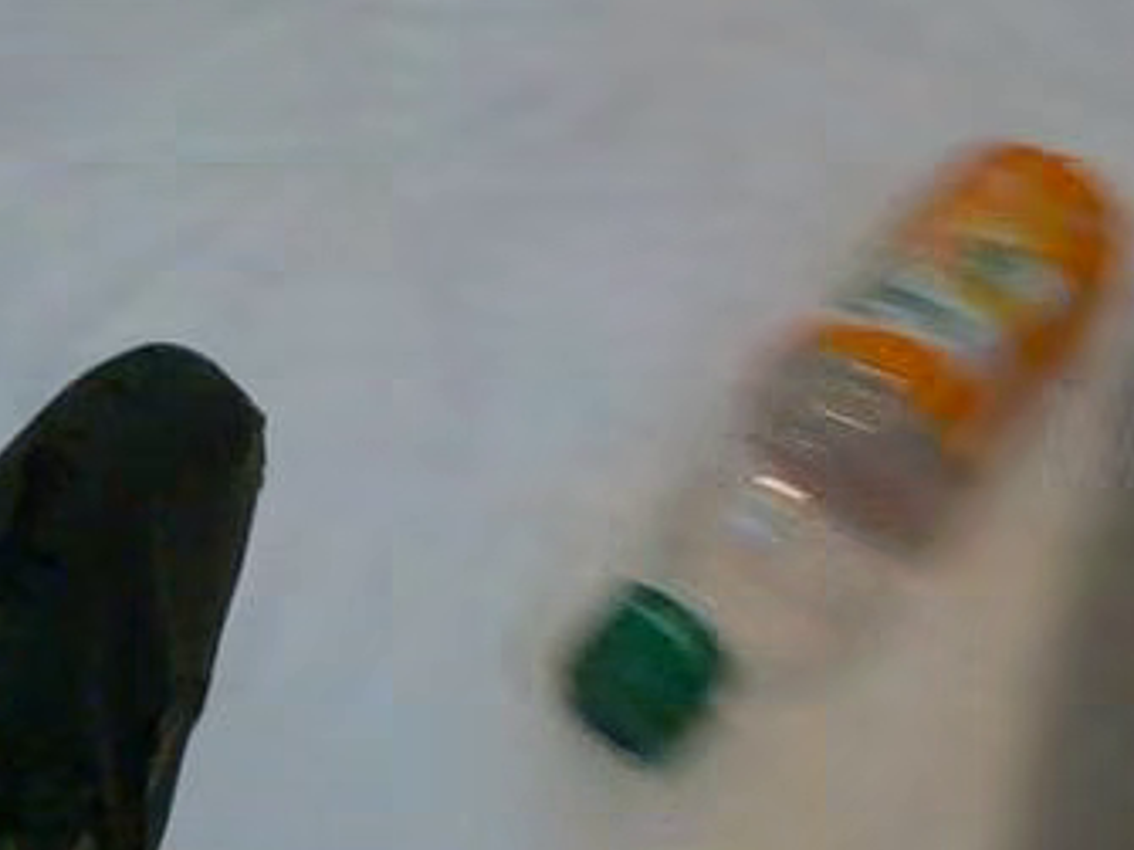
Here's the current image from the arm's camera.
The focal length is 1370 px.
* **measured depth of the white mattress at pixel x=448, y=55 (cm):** 43.2
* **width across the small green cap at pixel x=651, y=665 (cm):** 2.7
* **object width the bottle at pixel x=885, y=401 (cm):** 5.5
